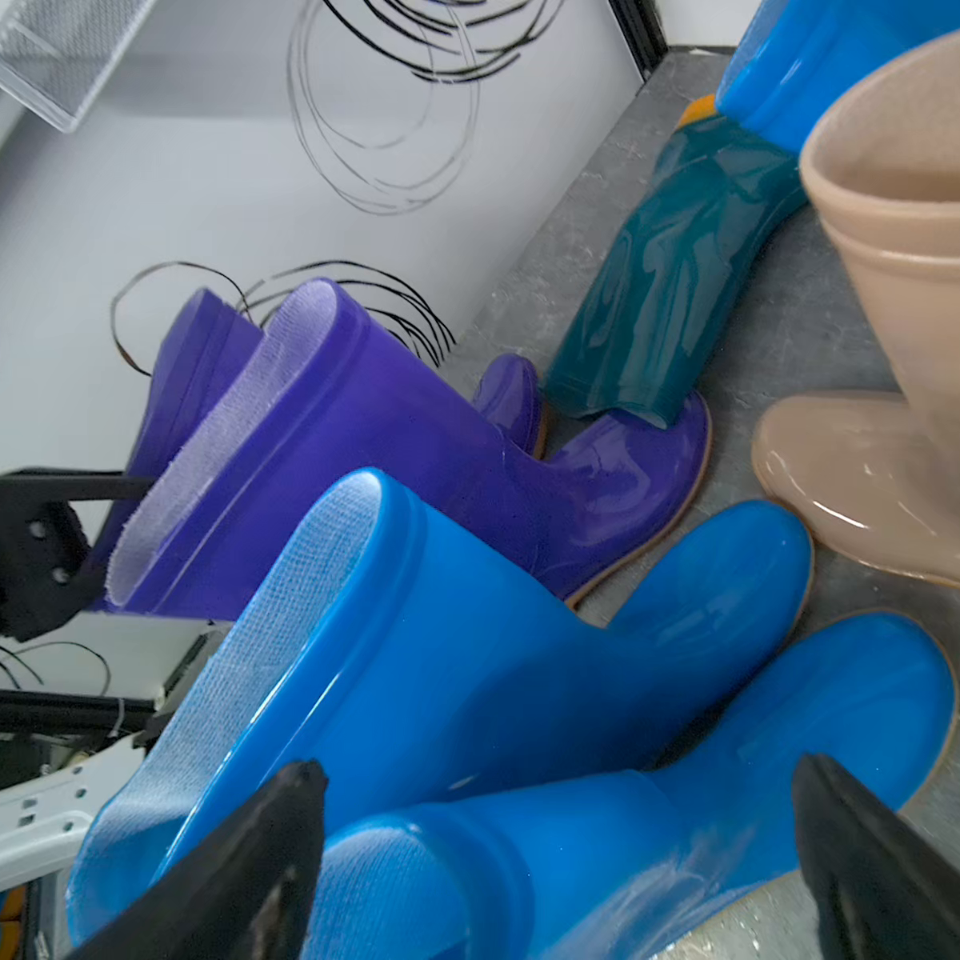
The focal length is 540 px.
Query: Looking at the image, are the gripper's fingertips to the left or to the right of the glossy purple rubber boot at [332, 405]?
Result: right
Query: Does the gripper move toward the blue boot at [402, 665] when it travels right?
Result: no
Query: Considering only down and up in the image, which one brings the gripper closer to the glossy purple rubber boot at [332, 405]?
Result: up
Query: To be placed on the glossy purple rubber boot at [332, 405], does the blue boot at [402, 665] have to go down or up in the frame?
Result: up
